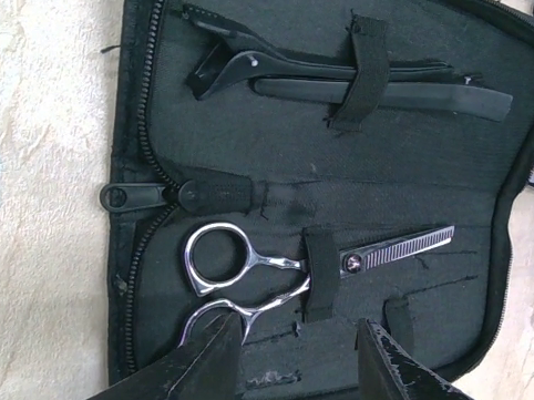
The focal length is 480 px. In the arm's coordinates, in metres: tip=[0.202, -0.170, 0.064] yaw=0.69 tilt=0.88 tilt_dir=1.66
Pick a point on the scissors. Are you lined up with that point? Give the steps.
Scissors: at (359, 259)
Spot straight below the gripper: (233, 293)
Offset right in the image: about 0.058 m
Offset up in the image: about 0.009 m
Image right, in the arm's axes = (cos(yaw), sin(yaw)) = (cos(0.69), sin(0.69)) = (0.771, 0.637)
Image up, in the arm's axes = (-sin(yaw), cos(yaw)) = (-0.637, 0.771)
Move = offset right * image right + offset up * image up = 0.058 * (0.771, 0.637) + 0.009 * (-0.637, 0.771) = (0.039, 0.044) m
Goal = tip + move = (0.202, -0.170) + (0.039, 0.044) = (0.241, -0.126) m
Distance to move = sqrt(0.039^2 + 0.044^2) = 0.059 m
Lined up (within 0.02 m)? 0.059 >= 0.02, so no
